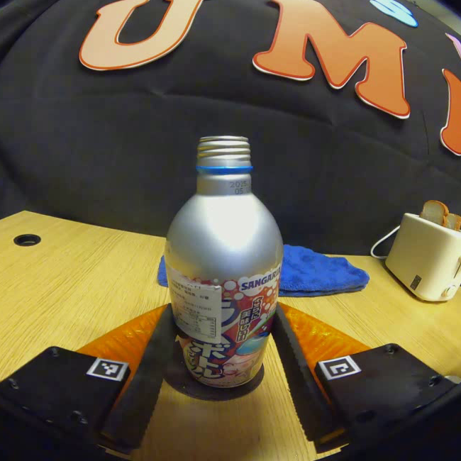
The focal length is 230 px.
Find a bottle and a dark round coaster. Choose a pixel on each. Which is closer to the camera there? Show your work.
Bottle: pixel (223, 243), depth ≈ 9.1 cm
Dark round coaster: pixel (179, 376), depth ≈ 12.0 cm
Depths: 9.1 < 12.0
Closer to the camera: bottle
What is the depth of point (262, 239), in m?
0.096
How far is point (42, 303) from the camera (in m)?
0.159
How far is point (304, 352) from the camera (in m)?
0.078
